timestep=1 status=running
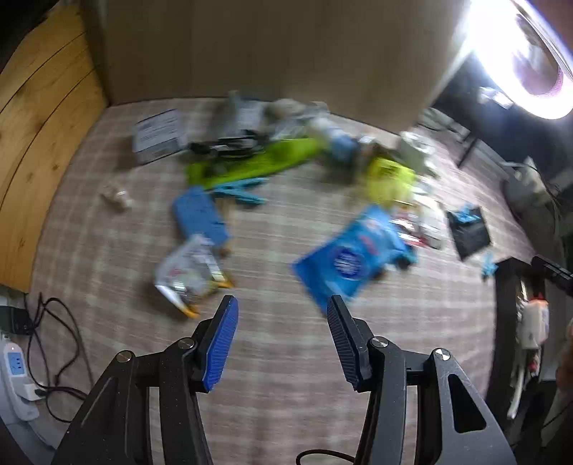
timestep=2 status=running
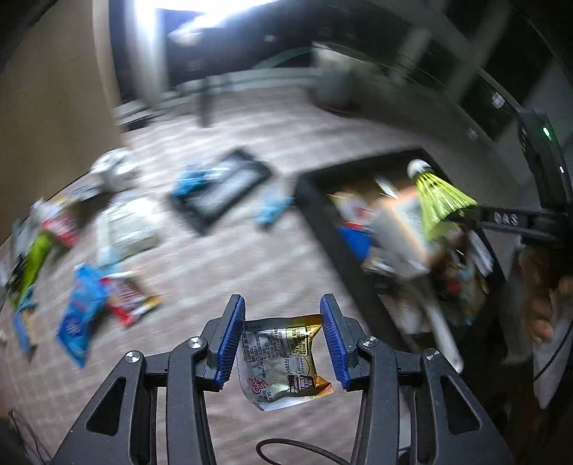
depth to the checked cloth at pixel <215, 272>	265 millimetres.
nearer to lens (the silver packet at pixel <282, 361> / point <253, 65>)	The silver packet at pixel <282, 361>.
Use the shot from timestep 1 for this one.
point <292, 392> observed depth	189 millimetres.
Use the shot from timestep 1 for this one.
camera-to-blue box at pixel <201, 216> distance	229 millimetres.
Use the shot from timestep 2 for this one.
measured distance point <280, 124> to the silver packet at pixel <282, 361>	436 millimetres.
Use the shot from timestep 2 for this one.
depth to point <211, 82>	380 millimetres.
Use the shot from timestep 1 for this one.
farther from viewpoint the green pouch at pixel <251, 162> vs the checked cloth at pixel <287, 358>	The green pouch.
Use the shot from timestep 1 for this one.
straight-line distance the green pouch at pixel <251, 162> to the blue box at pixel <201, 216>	92 millimetres.
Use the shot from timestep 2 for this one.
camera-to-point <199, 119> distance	383 millimetres.
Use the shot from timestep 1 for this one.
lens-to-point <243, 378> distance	188 millimetres.
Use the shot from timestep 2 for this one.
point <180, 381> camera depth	53 millimetres.
